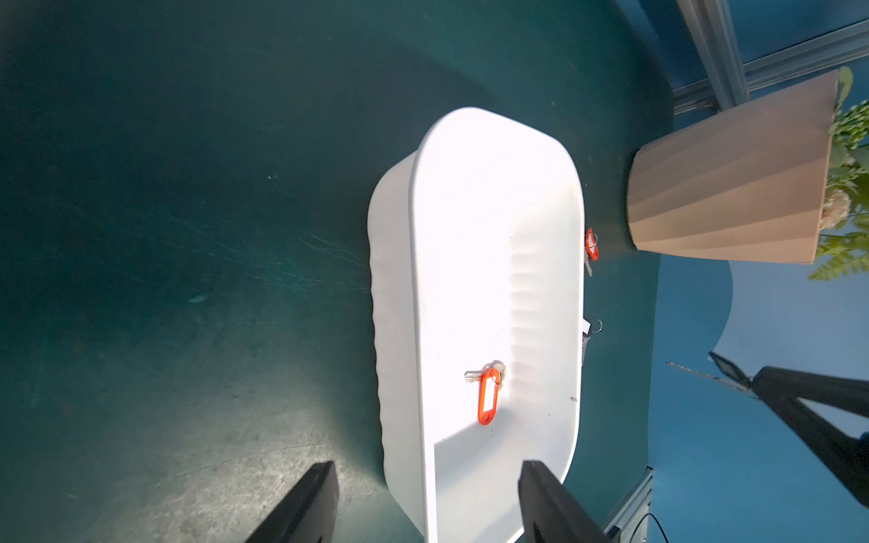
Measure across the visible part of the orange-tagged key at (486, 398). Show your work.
Real span ≈ 4.8 cm
Edges: (483, 425), (491, 368)
Span in the image = √((491 − 483)² + (425 − 368)²) = 58 px
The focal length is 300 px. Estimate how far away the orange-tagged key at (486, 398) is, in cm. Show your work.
Depth = focal length × real span / span in the image = 300 × 4.8 / 58 = 24.8 cm
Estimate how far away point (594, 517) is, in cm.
46.7
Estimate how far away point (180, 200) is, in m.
0.130
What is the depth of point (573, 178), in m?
0.200
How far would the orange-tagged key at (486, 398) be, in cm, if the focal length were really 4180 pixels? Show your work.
Depth = focal length × real span / span in the image = 4180 × 4.8 / 58 = 345.9 cm
